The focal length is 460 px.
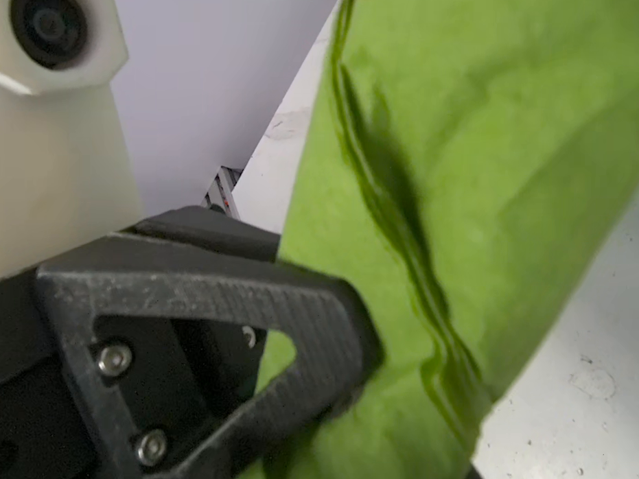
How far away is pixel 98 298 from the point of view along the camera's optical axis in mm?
102

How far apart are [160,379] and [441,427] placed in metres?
0.07

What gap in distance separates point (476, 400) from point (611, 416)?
0.575ft

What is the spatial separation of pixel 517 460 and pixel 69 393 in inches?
8.07

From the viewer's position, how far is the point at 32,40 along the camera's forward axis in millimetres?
114

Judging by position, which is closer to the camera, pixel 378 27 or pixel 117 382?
pixel 378 27

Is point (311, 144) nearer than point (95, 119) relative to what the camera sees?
Yes

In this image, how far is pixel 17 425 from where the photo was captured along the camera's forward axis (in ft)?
0.36

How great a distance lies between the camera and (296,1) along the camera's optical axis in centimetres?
51.2

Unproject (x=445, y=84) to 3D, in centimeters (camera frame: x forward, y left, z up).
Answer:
(5.6, -1.6, 1.8)

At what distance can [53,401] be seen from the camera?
11.4 centimetres

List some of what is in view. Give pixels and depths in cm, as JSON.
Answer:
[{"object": "napkin", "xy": [494, 124], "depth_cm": 5.5}]

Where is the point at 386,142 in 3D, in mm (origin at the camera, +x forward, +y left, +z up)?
(65, -10, 13)

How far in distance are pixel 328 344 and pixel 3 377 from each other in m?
0.08

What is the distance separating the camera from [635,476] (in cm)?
19.2

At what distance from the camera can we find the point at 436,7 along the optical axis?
0.05 meters

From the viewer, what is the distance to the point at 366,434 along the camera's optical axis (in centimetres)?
7.9

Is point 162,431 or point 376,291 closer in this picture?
point 376,291
